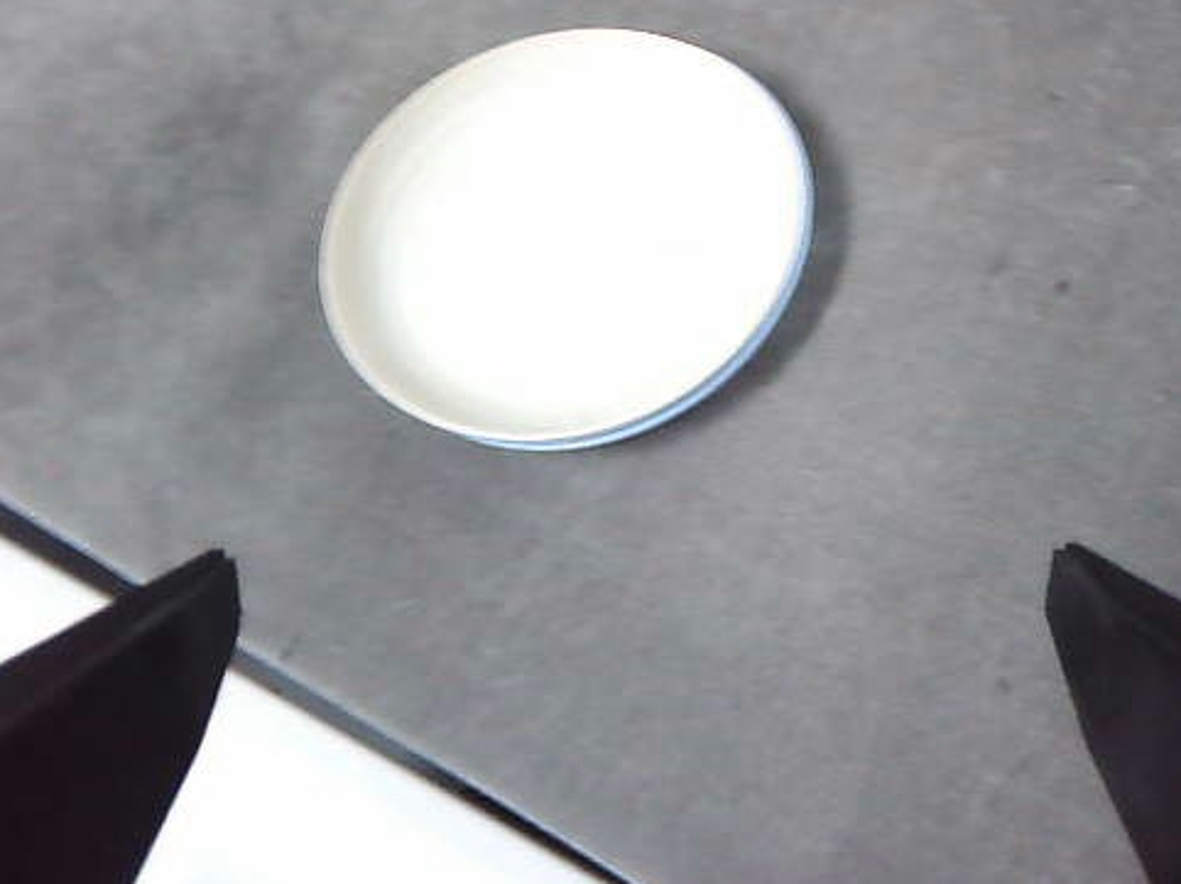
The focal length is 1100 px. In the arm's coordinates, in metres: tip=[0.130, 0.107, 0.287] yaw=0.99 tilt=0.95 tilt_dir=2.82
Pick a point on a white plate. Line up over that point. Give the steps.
White plate: at (562, 231)
Going straight down, the gripper lands at: (929, 842)
Error right in the image: about -0.124 m
Error up in the image: about 0.242 m
Image right, in the arm's axes = (cos(yaw), sin(yaw)) = (cos(0.99), sin(0.99)) = (0.549, 0.836)
Image up, in the arm's axes = (-sin(yaw), cos(yaw)) = (-0.836, 0.549)
Move = error right * image right + error up * image up = -0.124 * (0.549, 0.836) + 0.242 * (-0.836, 0.549) = (-0.270, 0.029) m
Target = tip + move = (0.130, 0.107) + (-0.270, 0.029) = (-0.140, 0.136) m
Distance to move = sqrt((-0.270)^2 + 0.029^2) = 0.272 m
Lined up before moving (within 0.02 m)? 0.272 >= 0.02, so no
